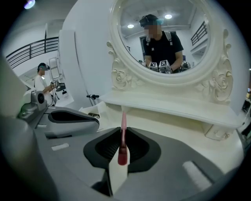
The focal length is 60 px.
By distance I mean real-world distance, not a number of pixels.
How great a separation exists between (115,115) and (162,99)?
24.6 cm

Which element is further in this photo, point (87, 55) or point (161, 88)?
point (87, 55)

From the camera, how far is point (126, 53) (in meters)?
0.254

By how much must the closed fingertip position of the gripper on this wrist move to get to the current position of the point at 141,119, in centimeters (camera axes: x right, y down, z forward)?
(8.7, 4.2, 16.3)

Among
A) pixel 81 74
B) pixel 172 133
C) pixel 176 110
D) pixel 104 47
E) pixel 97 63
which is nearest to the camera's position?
pixel 176 110

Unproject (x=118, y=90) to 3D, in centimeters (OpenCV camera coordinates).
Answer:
(-4.6, -6.3, 40.3)

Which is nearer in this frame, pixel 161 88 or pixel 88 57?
pixel 161 88

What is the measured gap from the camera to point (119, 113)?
32.6 centimetres

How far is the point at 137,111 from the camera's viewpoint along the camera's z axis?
0.322 meters

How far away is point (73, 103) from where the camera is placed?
74.1 cm

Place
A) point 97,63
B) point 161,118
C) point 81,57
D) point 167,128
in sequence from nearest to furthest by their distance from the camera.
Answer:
point 167,128
point 161,118
point 97,63
point 81,57

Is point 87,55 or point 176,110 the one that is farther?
point 87,55

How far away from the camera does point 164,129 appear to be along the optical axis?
0.631ft

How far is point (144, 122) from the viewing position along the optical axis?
9.87 inches

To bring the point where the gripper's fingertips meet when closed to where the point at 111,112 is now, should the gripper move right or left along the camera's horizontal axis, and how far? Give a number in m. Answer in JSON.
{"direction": "left", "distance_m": 0.077}

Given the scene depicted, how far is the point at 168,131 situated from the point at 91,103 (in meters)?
1.104

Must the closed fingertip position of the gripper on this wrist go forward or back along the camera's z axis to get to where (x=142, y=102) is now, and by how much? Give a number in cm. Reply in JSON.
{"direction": "forward", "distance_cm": 12.7}

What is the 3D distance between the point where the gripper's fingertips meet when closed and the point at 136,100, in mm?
162

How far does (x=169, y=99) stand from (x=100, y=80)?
568 millimetres

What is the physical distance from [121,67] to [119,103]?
202 mm

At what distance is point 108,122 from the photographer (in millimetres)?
286

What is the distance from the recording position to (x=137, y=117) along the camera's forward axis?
11.12 inches

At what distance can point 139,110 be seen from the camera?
0.329 metres

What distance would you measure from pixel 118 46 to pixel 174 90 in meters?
0.346

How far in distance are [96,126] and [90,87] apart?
80.3 cm

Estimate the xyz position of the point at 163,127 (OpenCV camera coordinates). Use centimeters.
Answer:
(15.6, 11.4, 20.2)

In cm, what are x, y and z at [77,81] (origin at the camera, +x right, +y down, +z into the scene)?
(-71.2, -26.3, 74.4)
